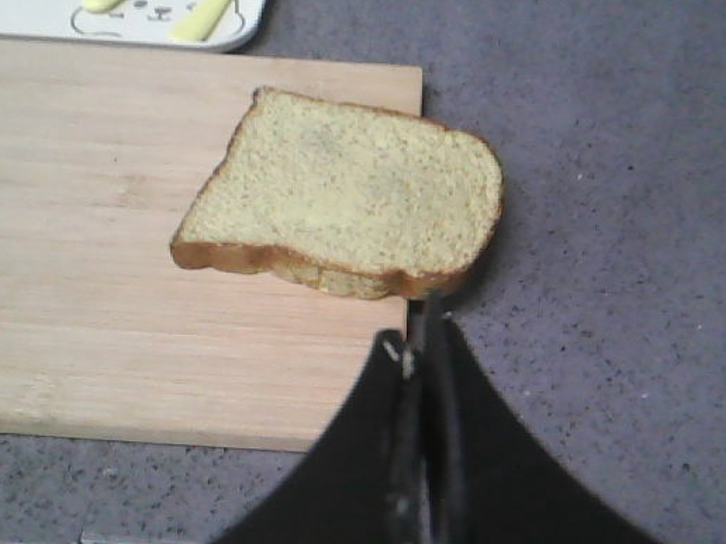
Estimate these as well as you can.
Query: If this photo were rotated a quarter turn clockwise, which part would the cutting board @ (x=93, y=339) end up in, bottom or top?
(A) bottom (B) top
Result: B
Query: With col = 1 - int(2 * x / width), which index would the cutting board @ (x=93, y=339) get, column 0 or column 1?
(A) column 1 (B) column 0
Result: A
